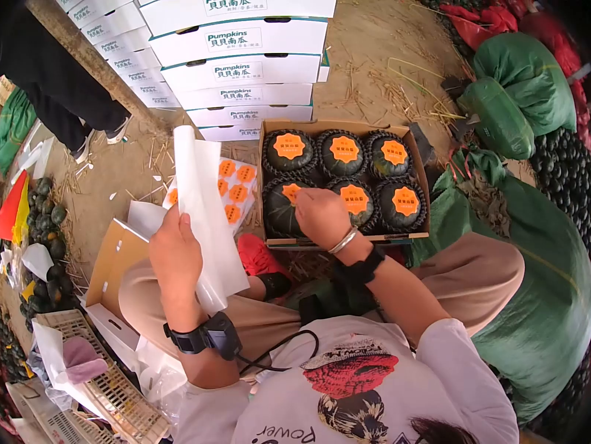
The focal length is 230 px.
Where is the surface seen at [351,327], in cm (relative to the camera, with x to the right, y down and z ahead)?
(9.1, 16.6, 32.6)

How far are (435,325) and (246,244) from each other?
1.642 feet

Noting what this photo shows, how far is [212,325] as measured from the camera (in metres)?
0.233

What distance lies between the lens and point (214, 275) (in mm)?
309

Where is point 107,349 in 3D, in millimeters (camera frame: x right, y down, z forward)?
(-702, 471, 523)

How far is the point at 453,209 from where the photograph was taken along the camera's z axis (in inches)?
25.29

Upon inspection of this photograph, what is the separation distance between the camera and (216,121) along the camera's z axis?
60.3 centimetres

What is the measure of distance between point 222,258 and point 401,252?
0.488m

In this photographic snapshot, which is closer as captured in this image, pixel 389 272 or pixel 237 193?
pixel 389 272

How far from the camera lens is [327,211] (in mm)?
318

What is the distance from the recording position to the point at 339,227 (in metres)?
0.327

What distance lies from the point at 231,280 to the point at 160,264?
0.473 feet

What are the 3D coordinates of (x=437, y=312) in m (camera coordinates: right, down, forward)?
(0.219, 0.135, 0.277)

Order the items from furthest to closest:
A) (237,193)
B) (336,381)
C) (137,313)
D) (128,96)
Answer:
(237,193) > (128,96) > (137,313) > (336,381)

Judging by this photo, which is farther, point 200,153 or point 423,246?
point 423,246

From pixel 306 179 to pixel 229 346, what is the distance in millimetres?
340

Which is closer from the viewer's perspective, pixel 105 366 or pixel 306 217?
pixel 306 217

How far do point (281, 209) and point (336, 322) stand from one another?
22.5cm

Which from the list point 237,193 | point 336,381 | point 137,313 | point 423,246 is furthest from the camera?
point 237,193

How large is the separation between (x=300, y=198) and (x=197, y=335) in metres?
0.245

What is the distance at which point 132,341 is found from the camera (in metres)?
0.521

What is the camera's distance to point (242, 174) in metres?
0.692

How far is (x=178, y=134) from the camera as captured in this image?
266 millimetres
